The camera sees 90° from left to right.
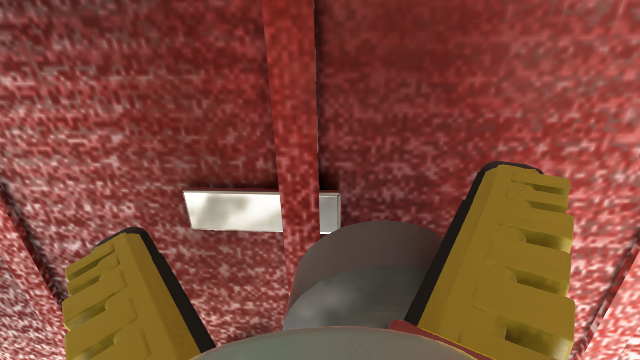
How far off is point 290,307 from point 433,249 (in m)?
0.056

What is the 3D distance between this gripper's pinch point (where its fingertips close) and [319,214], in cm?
5.0

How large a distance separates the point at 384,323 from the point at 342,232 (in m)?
0.036

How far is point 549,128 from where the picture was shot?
0.143 meters

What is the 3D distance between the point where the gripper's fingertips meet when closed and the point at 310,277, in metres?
0.018

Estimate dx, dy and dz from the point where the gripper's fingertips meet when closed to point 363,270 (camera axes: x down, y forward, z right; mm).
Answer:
(12, -12, 16)

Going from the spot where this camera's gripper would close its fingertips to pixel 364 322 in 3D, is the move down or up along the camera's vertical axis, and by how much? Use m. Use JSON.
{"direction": "down", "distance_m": 0.031}

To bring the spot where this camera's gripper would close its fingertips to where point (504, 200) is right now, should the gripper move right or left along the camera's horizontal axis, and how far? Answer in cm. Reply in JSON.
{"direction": "right", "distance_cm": 5.1}

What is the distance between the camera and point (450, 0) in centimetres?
12.4

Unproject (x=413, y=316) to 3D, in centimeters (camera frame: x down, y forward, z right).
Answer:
(2.7, 6.4, 1.9)

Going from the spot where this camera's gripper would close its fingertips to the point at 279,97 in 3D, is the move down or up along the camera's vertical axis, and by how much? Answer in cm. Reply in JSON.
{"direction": "up", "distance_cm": 5.4}

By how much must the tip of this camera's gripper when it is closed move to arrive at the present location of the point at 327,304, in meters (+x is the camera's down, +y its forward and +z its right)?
(0.024, -0.007, 0.004)

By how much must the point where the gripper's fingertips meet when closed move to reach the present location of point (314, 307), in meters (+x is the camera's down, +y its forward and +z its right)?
(0.026, -0.005, 0.000)

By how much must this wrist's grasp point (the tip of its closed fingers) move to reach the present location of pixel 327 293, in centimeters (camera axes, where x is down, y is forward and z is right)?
(2.0, -0.8, 0.4)

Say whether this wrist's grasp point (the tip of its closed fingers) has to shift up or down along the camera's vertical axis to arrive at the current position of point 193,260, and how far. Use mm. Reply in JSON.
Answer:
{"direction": "down", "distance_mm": 31}

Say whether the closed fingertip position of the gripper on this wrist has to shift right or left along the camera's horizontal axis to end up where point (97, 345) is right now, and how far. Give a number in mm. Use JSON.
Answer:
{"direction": "left", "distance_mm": 47}

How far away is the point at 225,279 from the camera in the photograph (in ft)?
0.662

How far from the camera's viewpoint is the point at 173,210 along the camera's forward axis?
18.1 cm

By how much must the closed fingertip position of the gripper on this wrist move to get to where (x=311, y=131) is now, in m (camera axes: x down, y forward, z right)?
(-0.040, 0.029, -0.002)

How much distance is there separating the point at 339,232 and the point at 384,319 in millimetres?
35
